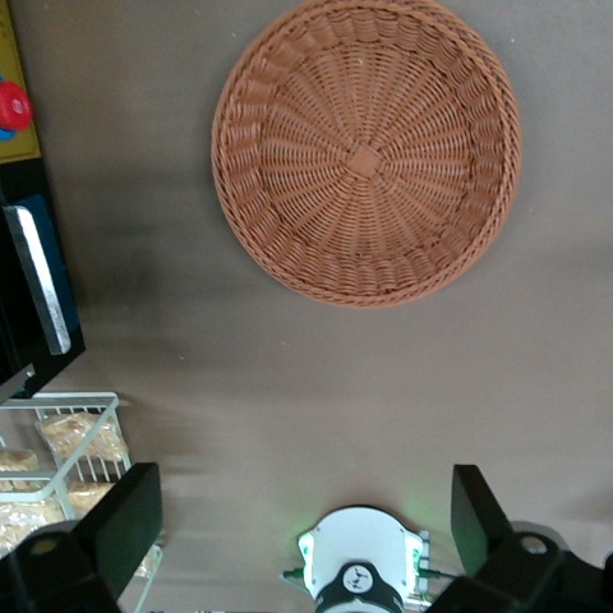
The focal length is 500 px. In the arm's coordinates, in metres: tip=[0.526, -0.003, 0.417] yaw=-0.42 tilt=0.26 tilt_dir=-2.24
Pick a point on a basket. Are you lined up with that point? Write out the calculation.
Basket: at (365, 150)
Spot straight below the gripper: (356, 209)
Gap right in the picture ≈ 0.010 m
Gap up in the picture ≈ 0.063 m
Picture right, in the arm's axes = (cos(yaw), sin(yaw)) = (cos(-0.42), sin(-0.42)) = (0.913, -0.408)
Picture up, in the arm's axes = (-sin(yaw), cos(yaw)) = (0.408, 0.913)
Move = gap right × picture right + gap up × picture up = 0.010 × (0.913, -0.408) + 0.063 × (0.408, 0.913) = (0.035, 0.053) m
New position = tip + move = (0.526, -0.003) + (0.035, 0.053) = (0.561, 0.050) m
Length of the move = √(0.035² + 0.053²) = 0.064 m
Lined up (within 0.02 m)? 0.064 ≥ 0.02, so no
